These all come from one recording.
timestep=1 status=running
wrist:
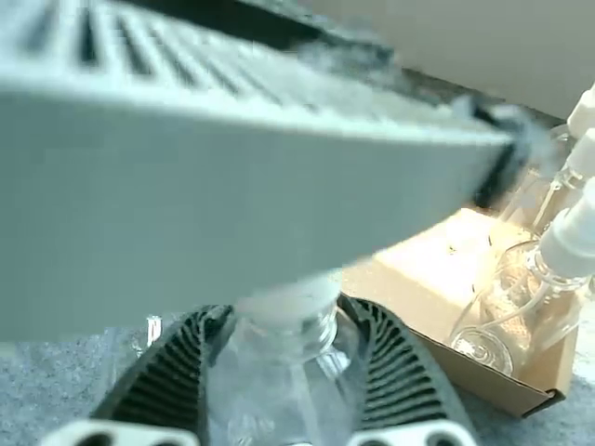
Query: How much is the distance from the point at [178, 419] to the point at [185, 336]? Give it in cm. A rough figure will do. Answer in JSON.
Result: {"estimate_cm": 2}
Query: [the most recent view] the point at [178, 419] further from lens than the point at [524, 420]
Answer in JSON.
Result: {"estimate": false}
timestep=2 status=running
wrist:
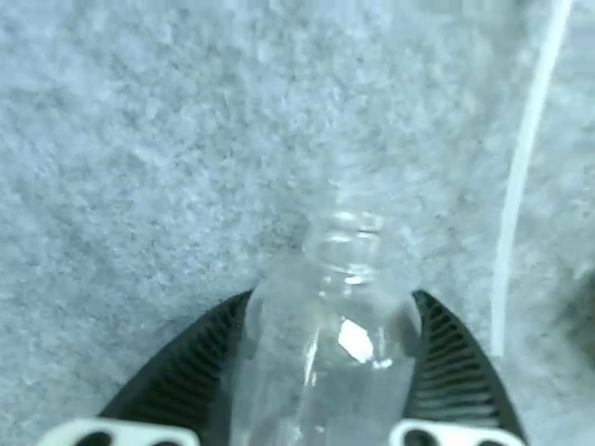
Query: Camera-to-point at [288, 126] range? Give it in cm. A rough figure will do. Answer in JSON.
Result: {"estimate_cm": 10}
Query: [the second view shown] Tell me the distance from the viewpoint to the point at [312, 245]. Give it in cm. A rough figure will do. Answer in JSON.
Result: {"estimate_cm": 11}
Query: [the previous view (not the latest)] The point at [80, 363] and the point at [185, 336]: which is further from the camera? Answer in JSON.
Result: {"estimate": "point at [80, 363]"}
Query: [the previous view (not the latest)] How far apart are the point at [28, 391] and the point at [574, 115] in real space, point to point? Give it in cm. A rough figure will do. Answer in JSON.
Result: {"estimate_cm": 33}
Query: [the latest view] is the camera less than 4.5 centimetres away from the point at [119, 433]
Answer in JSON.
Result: {"estimate": false}
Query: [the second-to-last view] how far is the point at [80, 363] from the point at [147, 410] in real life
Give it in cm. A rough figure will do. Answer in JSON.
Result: {"estimate_cm": 19}
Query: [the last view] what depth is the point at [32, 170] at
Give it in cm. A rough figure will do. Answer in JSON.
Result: {"estimate_cm": 11}
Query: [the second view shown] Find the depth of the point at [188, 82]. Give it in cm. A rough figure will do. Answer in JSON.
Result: {"estimate_cm": 10}
